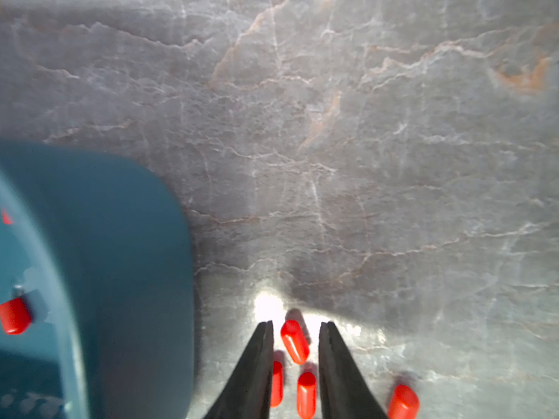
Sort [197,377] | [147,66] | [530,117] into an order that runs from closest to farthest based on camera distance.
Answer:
[530,117]
[147,66]
[197,377]

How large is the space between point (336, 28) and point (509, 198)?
0.095m

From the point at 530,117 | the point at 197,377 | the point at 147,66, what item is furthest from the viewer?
the point at 197,377

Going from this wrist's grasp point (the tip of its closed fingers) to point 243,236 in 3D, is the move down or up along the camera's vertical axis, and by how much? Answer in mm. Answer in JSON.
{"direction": "up", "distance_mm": 37}

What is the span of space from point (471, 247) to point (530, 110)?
5.4cm

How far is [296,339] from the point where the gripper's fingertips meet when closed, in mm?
16

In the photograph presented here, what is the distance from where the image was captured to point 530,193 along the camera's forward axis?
0.288ft

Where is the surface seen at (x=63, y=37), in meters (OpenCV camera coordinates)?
(-0.103, -0.077, 0.117)

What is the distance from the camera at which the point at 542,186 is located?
0.087m

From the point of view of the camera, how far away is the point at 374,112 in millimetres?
95

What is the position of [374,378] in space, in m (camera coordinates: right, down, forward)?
(0.046, 0.075, 0.111)

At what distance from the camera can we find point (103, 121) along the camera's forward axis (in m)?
0.119

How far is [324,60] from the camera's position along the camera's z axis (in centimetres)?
9.5

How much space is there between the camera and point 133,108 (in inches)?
4.54

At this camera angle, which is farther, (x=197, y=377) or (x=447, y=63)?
(x=197, y=377)

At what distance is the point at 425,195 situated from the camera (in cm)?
9.6

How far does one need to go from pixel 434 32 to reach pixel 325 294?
111mm

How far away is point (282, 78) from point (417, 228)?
3.28 inches

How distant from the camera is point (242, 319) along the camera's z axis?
4.75 inches

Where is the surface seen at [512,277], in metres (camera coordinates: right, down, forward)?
(0.098, 0.026, 0.093)

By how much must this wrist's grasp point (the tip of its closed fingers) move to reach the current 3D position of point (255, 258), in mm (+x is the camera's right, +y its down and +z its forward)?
(-18, -27, 19)

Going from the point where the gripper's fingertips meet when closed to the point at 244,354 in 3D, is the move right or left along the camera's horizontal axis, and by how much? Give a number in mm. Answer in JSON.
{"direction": "left", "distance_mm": 18}

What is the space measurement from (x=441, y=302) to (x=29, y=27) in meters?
0.228

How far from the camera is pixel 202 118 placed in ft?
0.359

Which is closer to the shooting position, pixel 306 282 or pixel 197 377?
pixel 306 282

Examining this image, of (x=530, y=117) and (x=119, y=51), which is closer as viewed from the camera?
(x=530, y=117)
